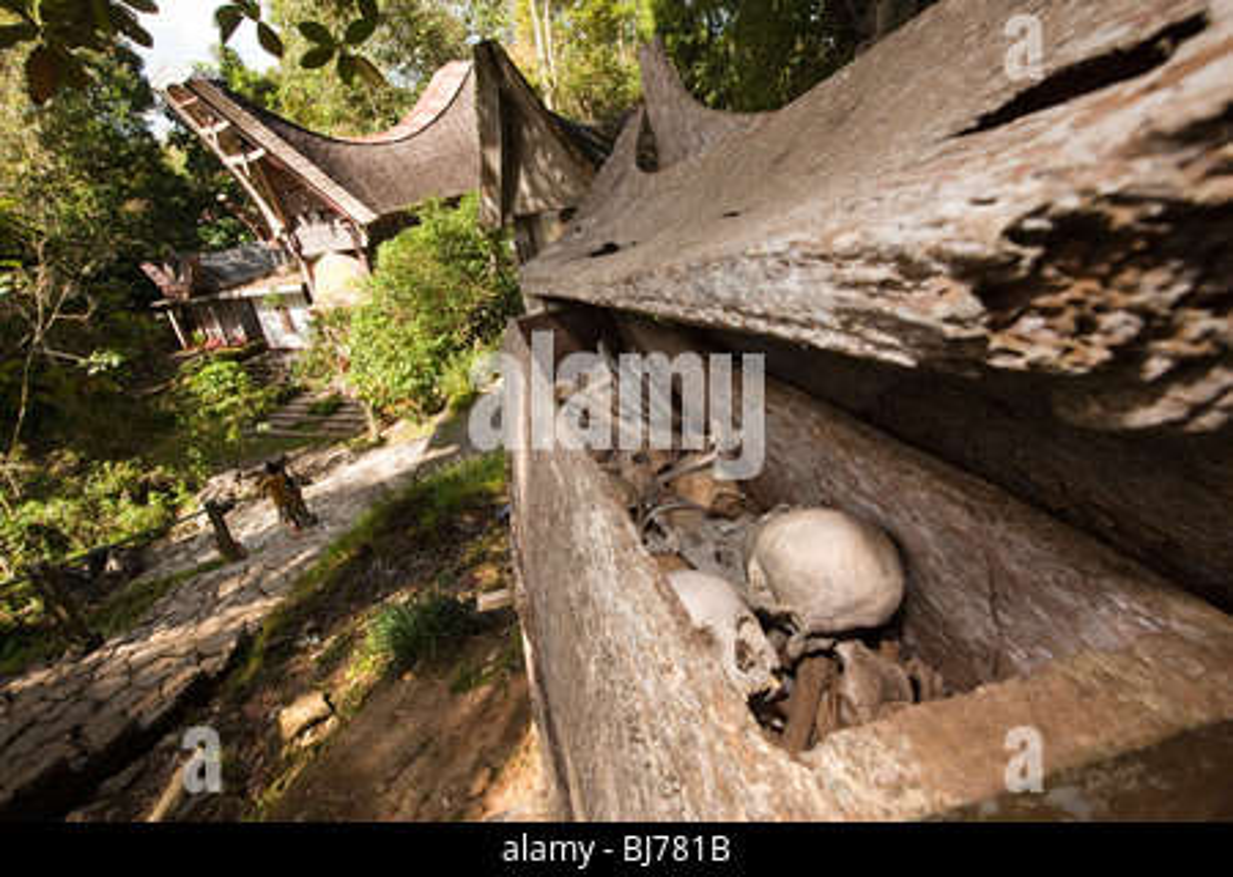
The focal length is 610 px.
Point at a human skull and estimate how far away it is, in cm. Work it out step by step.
Pixel: (823, 571)
Opposite edges: (746, 549), (902, 593)
Apparent size = sqrt((902 - 746)**2 + (593 - 549)**2) = 162 px
Real size ~ 16.0 cm
Distance = focal length * real size / apparent size = 610 * 16.0 / 162 = 60.2 cm
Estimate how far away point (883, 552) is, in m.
0.605
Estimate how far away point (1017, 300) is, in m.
0.362
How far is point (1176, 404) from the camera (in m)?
0.357
